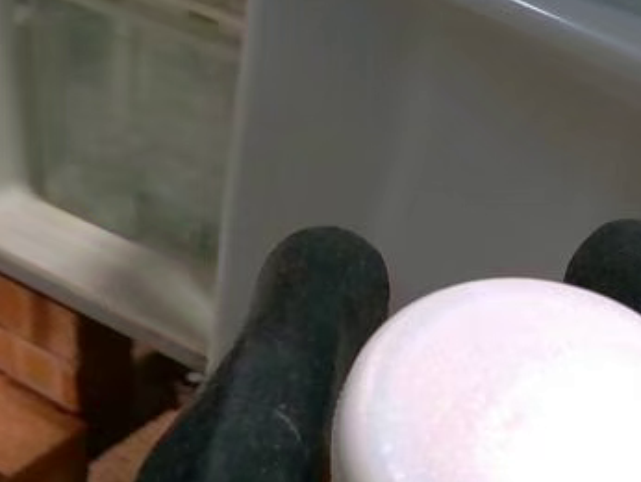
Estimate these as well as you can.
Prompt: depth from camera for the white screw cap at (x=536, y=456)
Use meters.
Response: 0.054 meters

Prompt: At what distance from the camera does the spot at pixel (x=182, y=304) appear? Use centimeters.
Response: 68.5 centimeters

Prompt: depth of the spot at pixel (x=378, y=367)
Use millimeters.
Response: 59 millimeters

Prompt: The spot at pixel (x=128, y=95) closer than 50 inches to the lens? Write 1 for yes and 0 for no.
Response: 1

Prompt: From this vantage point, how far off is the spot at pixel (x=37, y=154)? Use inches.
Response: 31.0 inches

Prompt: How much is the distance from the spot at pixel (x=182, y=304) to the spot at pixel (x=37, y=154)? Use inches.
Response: 9.2 inches

